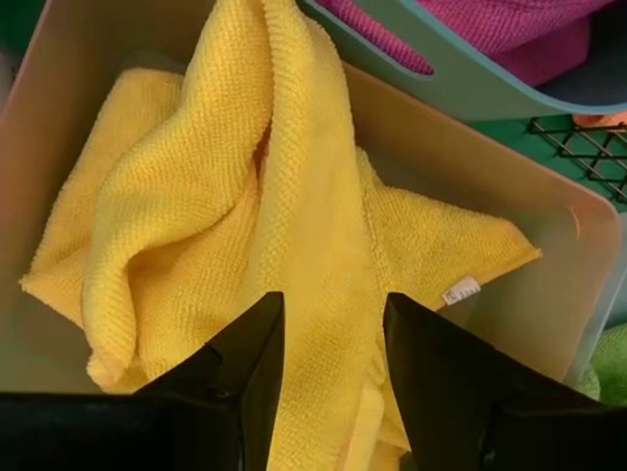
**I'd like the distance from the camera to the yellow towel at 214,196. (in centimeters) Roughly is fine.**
roughly 15 cm

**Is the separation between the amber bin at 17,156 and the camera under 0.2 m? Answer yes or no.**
yes

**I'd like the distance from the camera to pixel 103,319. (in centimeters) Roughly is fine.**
roughly 14 cm

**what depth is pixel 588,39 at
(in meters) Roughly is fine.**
roughly 0.17 m

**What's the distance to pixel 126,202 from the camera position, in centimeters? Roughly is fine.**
roughly 15 cm

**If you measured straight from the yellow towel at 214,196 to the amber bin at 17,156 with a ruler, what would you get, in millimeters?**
roughly 77 mm

